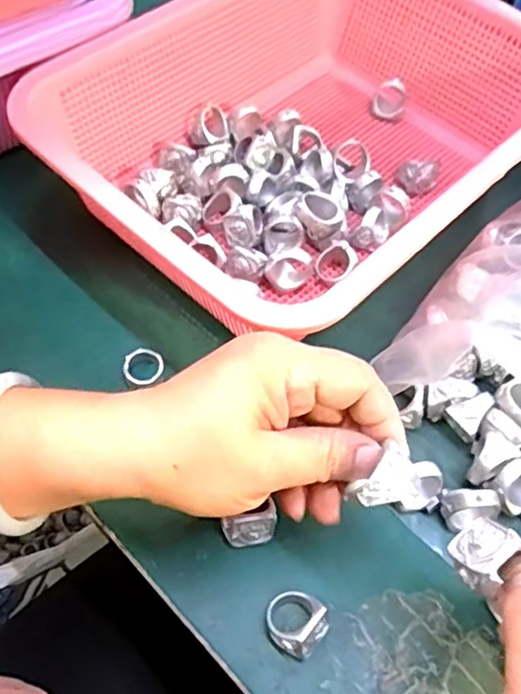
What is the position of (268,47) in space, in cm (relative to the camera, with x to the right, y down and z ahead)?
(0.6, -21.4, 47.9)

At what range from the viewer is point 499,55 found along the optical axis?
44.7 centimetres

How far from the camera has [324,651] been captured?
28.1cm

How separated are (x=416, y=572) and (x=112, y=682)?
24.6 centimetres

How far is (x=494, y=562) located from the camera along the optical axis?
0.744 ft

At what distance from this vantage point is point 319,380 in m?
0.241

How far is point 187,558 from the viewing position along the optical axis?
0.303 m

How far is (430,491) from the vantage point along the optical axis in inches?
12.56

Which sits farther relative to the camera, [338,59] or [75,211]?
[338,59]

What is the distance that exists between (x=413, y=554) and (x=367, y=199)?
0.757 ft

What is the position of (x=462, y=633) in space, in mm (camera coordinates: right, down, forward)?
(94, 133, 291)

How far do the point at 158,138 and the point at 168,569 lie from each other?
0.281m

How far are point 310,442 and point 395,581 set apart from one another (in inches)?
4.19

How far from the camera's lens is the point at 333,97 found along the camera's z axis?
1.663 feet

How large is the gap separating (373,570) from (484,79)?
34.1cm

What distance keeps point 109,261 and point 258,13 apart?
0.677 ft

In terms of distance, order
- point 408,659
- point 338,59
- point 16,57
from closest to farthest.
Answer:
point 408,659 < point 16,57 < point 338,59

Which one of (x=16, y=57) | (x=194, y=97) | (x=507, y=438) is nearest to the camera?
(x=507, y=438)

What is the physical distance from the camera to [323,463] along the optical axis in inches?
9.67

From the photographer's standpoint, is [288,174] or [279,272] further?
[288,174]

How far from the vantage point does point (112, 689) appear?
423 millimetres

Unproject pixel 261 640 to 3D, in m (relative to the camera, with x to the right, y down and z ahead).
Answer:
(0.000, 0.133, 0.281)

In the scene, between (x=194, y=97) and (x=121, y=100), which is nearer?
(x=121, y=100)
